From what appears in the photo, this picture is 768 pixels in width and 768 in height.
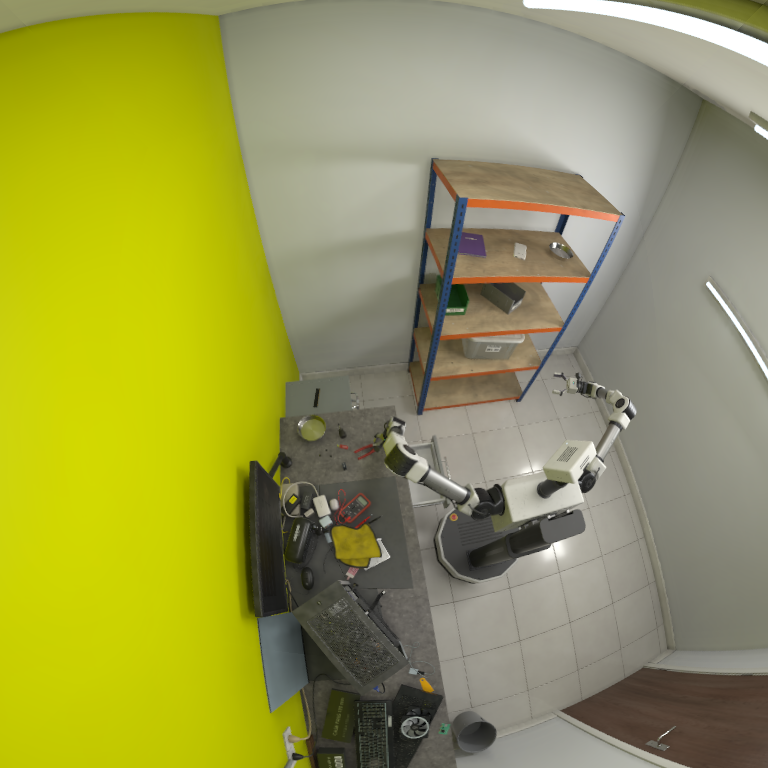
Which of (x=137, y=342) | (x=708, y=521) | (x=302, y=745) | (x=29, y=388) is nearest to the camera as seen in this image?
(x=29, y=388)

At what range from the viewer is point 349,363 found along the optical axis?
2787 mm

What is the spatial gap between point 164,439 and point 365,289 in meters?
1.708

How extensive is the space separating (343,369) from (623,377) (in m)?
2.341

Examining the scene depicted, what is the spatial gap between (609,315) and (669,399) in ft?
2.999

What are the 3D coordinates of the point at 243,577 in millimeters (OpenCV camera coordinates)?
(-444, 611, 926)

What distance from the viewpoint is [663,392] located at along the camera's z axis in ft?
6.460

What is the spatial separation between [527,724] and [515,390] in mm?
2590

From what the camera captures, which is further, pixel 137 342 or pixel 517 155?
pixel 517 155

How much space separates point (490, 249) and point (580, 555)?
220.8 cm

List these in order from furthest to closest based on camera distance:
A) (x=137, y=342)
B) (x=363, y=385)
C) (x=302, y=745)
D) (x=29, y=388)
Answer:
1. (x=363, y=385)
2. (x=302, y=745)
3. (x=137, y=342)
4. (x=29, y=388)

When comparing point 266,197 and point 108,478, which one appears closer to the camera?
point 108,478

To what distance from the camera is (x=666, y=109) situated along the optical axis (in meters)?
1.076

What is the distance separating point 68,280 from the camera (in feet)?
1.175

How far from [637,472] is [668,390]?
765 millimetres

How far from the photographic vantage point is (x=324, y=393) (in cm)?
209.3

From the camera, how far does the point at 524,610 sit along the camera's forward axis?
1.900m

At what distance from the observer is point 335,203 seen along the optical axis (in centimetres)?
161.2

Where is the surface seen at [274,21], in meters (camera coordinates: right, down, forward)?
(-0.429, -1.421, 0.786)

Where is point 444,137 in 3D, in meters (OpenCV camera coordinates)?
(0.288, -1.173, 1.360)

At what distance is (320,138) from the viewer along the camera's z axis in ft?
4.262

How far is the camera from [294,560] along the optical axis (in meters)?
1.369
